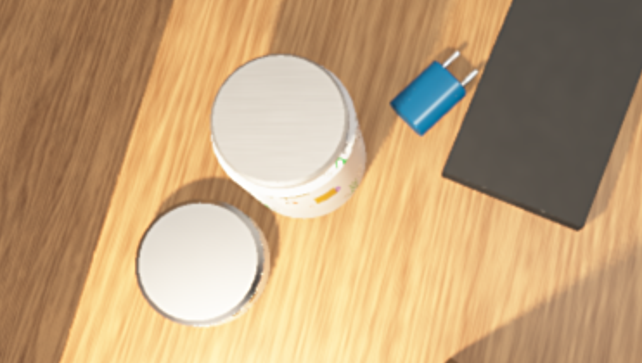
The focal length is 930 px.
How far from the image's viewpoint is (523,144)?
63.5cm

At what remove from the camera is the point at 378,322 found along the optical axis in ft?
2.143

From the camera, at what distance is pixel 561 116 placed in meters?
0.635

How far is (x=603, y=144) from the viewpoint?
2.065ft

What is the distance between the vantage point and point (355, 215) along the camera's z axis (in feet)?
2.187

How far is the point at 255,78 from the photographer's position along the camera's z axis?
0.550 meters

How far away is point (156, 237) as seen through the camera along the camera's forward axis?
642 mm

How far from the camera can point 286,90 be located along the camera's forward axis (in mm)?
547
